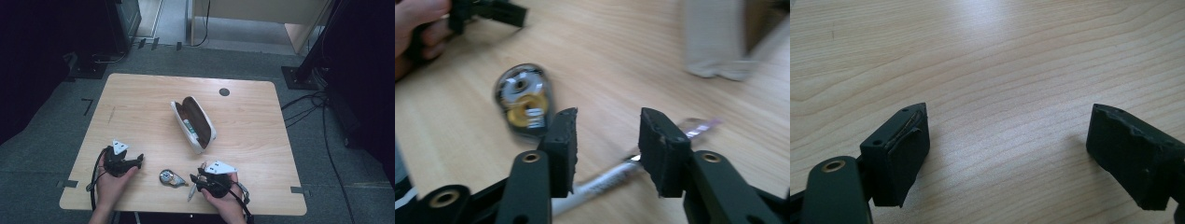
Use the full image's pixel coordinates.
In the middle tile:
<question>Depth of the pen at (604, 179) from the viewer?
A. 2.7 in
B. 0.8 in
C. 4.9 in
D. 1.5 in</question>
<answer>C</answer>
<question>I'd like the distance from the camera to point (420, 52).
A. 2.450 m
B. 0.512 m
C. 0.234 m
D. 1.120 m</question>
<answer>C</answer>
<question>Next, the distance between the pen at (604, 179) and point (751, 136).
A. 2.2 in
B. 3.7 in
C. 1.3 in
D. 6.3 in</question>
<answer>B</answer>
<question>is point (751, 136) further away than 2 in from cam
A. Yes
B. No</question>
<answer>A</answer>
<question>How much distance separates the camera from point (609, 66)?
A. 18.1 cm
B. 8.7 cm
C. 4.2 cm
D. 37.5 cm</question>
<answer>A</answer>
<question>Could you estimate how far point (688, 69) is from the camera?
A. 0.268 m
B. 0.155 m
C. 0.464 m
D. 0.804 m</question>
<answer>B</answer>
